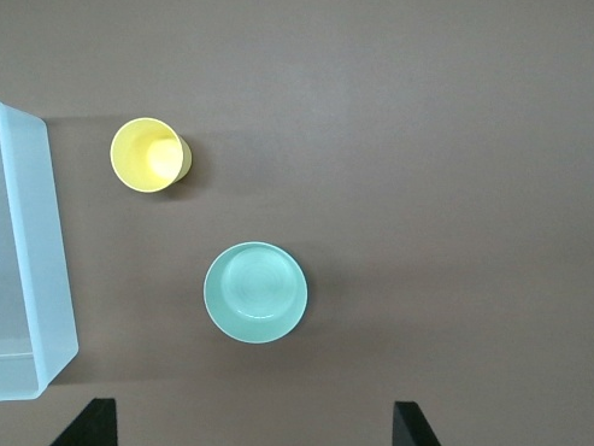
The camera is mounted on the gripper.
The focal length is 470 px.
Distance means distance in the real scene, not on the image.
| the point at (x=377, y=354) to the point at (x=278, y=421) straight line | 15.8 cm |
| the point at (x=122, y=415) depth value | 60.8 cm |
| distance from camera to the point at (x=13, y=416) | 61.4 cm |
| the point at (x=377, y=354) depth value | 59.5 cm |
